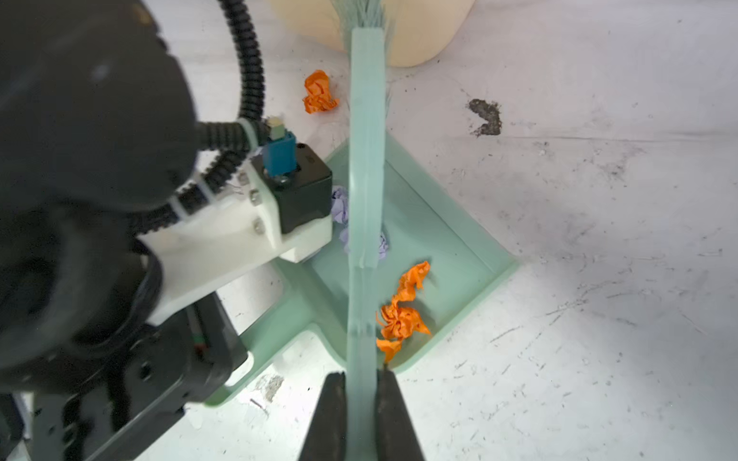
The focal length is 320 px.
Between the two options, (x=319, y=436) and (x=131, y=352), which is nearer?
(x=319, y=436)

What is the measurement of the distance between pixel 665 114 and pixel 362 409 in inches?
10.11

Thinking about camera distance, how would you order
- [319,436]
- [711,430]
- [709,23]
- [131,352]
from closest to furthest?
1. [319,436]
2. [131,352]
3. [711,430]
4. [709,23]

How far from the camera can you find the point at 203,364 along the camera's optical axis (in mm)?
125

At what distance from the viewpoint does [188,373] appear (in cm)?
11.7

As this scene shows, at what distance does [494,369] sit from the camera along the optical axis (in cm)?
21.2

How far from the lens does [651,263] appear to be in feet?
0.660

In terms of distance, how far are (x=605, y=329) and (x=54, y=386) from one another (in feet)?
0.875

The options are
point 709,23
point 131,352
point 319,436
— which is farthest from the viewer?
point 709,23

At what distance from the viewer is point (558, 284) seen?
8.30 inches

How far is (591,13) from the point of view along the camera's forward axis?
0.757ft

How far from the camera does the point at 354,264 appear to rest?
0.095 m

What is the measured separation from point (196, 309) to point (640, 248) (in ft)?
0.815

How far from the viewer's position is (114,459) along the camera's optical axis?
0.120 metres

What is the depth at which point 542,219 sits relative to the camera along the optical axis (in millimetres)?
219

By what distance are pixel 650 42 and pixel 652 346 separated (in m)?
0.186

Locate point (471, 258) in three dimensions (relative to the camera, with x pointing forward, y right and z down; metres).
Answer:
(0.225, 0.069, 0.017)

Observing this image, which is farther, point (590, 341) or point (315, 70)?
point (315, 70)

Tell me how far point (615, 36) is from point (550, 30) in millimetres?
41

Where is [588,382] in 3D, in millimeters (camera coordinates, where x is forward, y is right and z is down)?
(200, 127, 82)

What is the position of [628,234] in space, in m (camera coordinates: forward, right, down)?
(0.206, 0.159, 0.001)

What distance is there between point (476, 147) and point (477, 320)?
0.373 feet

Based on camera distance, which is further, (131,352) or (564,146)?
(564,146)
